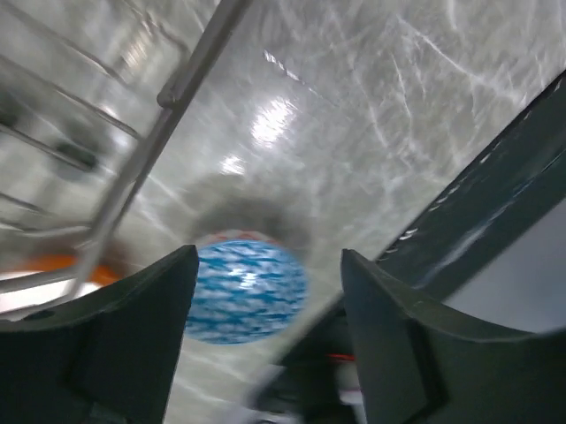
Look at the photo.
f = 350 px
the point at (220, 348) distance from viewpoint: 405 millimetres.
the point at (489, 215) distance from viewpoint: 356 millimetres.
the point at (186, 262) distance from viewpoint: 131 millimetres.
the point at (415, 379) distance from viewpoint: 69 millimetres.
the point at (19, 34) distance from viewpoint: 218 millimetres.
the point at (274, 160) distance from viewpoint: 291 millimetres.
